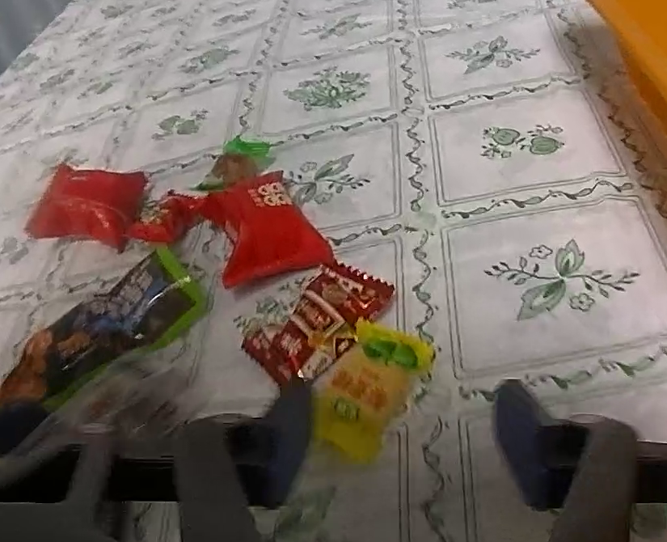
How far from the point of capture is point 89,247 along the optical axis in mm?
317

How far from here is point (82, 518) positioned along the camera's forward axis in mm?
65

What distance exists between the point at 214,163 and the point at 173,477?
24.7cm

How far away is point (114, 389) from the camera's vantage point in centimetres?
23.7

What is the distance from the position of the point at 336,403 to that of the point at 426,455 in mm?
33

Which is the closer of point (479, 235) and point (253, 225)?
point (479, 235)

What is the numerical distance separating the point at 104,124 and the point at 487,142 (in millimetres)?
289

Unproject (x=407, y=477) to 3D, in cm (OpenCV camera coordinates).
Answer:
(2.1, 6.3, 17.5)

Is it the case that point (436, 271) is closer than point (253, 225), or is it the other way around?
point (436, 271)

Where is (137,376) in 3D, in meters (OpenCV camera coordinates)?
(-0.081, 0.043, 0.238)

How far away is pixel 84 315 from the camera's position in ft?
0.792

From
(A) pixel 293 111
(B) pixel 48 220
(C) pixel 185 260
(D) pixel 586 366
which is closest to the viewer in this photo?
(D) pixel 586 366

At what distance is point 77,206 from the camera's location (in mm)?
306

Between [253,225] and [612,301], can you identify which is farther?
[253,225]

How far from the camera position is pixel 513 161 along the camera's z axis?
0.260 m

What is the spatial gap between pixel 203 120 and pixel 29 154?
0.170m

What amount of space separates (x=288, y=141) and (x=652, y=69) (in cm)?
20.0

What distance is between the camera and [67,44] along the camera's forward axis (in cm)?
61.4

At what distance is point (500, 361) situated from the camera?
193 mm

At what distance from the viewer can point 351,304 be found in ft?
0.717

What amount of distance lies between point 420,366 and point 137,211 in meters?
0.196

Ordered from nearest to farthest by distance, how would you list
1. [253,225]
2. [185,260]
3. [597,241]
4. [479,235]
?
[597,241]
[479,235]
[253,225]
[185,260]

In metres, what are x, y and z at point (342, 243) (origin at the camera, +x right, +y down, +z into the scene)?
(0.004, -0.012, 0.257)
